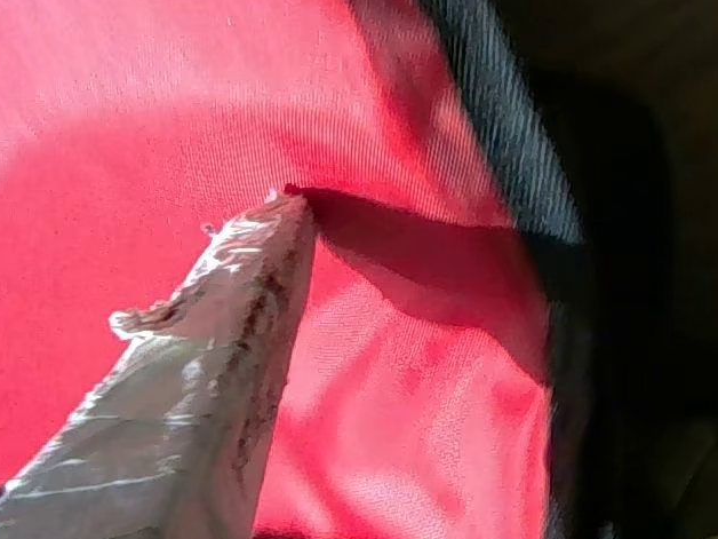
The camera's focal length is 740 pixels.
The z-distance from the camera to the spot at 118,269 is 168mm.
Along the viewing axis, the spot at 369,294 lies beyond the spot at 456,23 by 29mm.
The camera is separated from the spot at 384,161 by 128mm.
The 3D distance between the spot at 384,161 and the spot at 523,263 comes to 29mm.
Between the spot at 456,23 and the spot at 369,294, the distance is 55mm.
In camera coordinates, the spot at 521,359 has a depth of 131mm.
